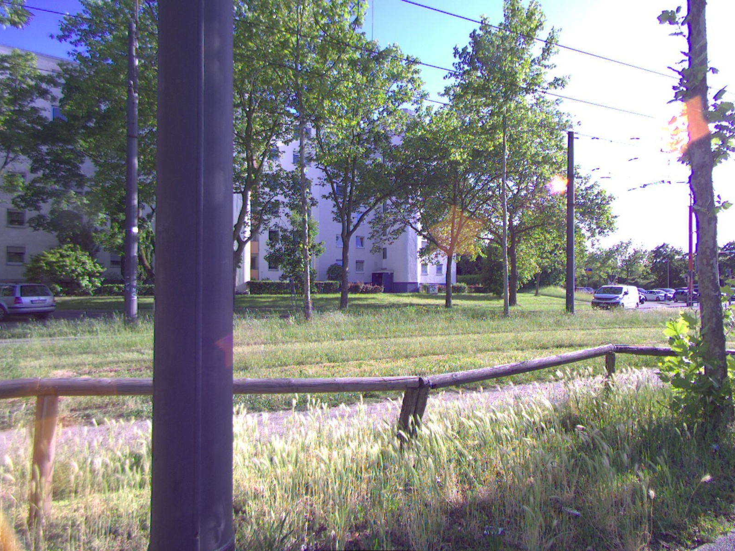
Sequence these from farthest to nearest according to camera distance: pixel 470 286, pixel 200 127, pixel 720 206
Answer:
pixel 470 286
pixel 720 206
pixel 200 127

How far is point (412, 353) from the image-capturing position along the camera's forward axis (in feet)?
28.2

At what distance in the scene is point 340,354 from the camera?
837 centimetres

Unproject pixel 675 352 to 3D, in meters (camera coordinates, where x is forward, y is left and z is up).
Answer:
(4.40, -3.02, -0.73)

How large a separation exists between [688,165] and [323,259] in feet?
153

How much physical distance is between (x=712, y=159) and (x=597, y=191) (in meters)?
30.1

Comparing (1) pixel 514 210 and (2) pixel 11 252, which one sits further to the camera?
(2) pixel 11 252

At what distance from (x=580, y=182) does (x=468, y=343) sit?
27433 millimetres

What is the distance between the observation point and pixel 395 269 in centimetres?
5206

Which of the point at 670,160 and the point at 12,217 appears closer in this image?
the point at 670,160

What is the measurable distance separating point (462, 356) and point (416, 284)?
44416 millimetres

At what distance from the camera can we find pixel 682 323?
4.46m

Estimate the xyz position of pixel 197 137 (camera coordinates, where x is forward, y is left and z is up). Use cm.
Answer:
(185, 69, 54)

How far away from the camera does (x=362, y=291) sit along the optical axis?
1629 inches

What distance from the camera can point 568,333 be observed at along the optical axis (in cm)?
1173

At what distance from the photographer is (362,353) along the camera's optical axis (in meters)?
8.60

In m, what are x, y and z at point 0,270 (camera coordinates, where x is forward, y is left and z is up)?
(34.65, 27.80, 0.34)

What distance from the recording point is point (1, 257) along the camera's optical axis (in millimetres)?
34710

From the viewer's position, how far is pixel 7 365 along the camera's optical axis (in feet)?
21.6

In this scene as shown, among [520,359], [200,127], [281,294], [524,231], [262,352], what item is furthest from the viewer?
[524,231]

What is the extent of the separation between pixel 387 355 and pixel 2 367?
5.93 metres

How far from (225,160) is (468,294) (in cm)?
4470

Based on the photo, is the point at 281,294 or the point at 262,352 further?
the point at 281,294
